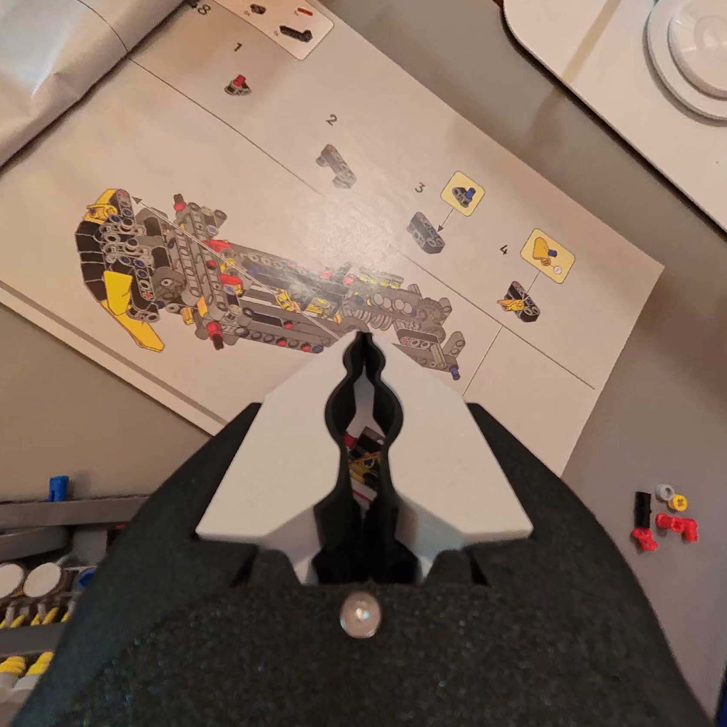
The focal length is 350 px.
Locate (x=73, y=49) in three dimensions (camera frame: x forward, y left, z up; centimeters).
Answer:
(13.1, 10.5, 11.4)

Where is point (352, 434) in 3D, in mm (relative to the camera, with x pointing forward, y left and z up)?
(147, 4, -30)

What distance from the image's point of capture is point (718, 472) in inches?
6.93

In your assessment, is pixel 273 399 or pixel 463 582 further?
pixel 273 399

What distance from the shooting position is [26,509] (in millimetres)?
117

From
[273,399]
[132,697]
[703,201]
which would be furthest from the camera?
[703,201]

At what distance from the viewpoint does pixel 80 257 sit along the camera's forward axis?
0.139 meters

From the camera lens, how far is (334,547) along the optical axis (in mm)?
140

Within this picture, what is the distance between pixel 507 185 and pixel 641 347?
109 mm

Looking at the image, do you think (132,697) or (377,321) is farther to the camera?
(377,321)

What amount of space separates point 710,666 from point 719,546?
0.056 metres

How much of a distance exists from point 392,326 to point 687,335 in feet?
0.539

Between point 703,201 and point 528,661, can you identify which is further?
point 703,201

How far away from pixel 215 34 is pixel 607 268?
21.7 cm

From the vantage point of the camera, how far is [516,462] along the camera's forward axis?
77 mm

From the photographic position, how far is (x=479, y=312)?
165 mm

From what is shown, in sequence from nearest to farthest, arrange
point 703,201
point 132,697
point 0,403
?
point 132,697 < point 0,403 < point 703,201

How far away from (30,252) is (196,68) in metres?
0.104

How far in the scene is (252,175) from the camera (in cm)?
15.5

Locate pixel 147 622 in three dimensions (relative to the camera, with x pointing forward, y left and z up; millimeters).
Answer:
(51, 32, -39)

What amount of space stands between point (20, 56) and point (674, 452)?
32.2 centimetres

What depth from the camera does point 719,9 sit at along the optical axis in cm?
21.0

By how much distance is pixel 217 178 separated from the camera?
15.2cm
